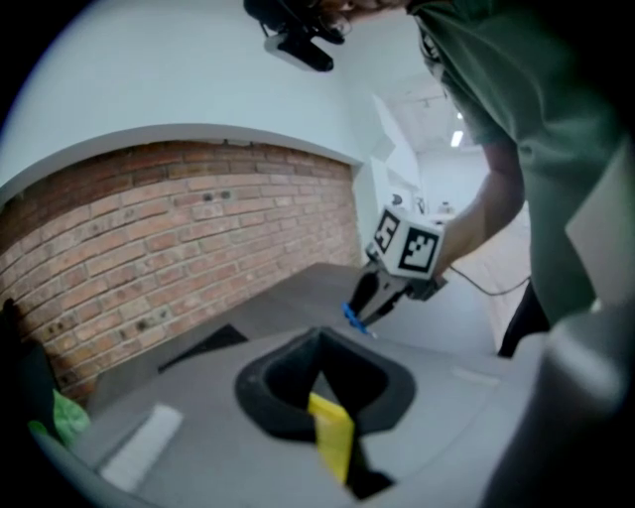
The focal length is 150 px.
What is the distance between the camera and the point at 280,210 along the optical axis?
2.345 ft

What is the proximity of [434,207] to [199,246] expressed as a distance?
5061 mm

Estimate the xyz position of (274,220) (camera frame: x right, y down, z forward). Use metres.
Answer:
(-0.229, -0.161, 0.694)

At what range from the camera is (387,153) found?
118.8cm

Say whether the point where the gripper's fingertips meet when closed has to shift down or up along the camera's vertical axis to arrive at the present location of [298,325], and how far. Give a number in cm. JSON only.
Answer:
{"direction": "down", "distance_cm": 15.1}

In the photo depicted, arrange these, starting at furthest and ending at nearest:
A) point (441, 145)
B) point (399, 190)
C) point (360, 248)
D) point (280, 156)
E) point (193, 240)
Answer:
1. point (441, 145)
2. point (399, 190)
3. point (360, 248)
4. point (280, 156)
5. point (193, 240)

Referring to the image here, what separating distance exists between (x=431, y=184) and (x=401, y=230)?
498.3cm

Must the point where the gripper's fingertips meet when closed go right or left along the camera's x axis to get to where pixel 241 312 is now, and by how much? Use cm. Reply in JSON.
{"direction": "left", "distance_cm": 30.7}

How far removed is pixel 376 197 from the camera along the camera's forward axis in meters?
1.141

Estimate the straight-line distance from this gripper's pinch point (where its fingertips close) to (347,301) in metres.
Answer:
0.387

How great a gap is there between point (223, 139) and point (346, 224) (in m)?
0.983

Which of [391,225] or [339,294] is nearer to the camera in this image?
[391,225]

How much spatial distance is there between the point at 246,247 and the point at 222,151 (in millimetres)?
418

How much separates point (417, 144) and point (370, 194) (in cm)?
438.4

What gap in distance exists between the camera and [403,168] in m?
2.021

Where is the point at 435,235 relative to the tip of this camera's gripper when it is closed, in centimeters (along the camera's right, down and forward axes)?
(13.3, -7.6, 4.9)

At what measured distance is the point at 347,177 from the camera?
1195 mm

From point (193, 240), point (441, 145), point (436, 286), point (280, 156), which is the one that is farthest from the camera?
point (441, 145)

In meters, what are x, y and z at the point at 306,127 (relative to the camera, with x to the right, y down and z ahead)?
(-0.080, -0.643, 0.623)

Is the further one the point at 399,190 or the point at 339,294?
the point at 399,190

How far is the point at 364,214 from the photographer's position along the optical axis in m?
1.241

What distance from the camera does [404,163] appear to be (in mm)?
2135

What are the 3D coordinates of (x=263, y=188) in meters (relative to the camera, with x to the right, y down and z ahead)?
(-0.271, -0.307, 0.635)

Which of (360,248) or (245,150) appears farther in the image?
(360,248)

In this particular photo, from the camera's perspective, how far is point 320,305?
0.480 m

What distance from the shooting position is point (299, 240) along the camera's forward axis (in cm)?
82.1

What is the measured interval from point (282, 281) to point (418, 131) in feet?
16.067
